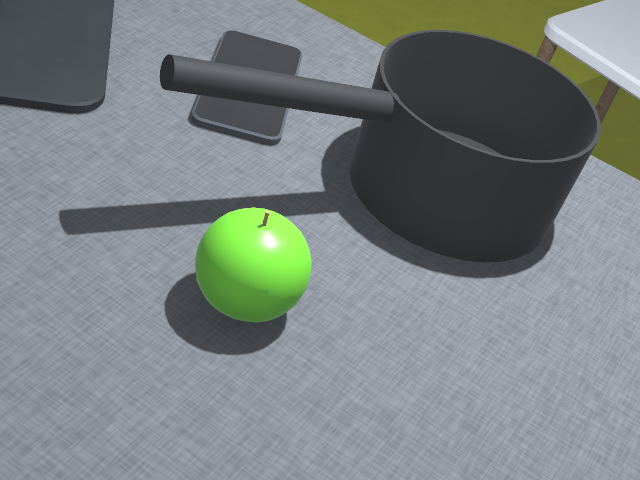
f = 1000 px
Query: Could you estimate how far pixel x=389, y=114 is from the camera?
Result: About 69.8 centimetres
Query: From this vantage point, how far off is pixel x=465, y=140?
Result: About 85.2 centimetres
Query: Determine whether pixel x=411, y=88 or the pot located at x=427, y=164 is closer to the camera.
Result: The pot located at x=427, y=164
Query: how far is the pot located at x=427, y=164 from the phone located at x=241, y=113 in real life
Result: About 17.6 centimetres
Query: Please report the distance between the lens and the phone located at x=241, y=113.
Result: About 79.3 centimetres
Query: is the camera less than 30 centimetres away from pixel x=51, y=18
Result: No
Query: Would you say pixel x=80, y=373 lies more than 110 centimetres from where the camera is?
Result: No
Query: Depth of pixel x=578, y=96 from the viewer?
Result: About 77.3 centimetres
